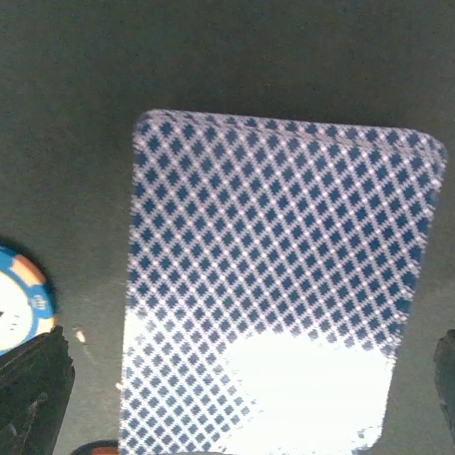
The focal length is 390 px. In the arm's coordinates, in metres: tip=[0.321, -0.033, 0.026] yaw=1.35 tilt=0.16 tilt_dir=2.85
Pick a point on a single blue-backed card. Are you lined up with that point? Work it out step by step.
Single blue-backed card: at (275, 276)
Spot straight below the gripper: (252, 352)
Gap right in the picture ≈ 0.006 m
Gap up in the picture ≈ 0.021 m
Picture right, in the arm's axes = (cos(yaw), sin(yaw)) = (cos(1.35), sin(1.35)) = (0.219, 0.976)
Picture up, in the arm's axes = (-sin(yaw), cos(yaw)) = (-0.976, 0.219)
Move = gap right × picture right + gap up × picture up = 0.006 × (0.219, 0.976) + 0.021 × (-0.976, 0.219) = (-0.019, 0.010) m
Target = tip + move = (0.321, -0.033) + (-0.019, 0.010) = (0.302, -0.023) m
Distance to move = √((-0.019)² + 0.010²) = 0.021 m
Lined up (within 0.02 m)? 0.021 ≥ 0.02, so no
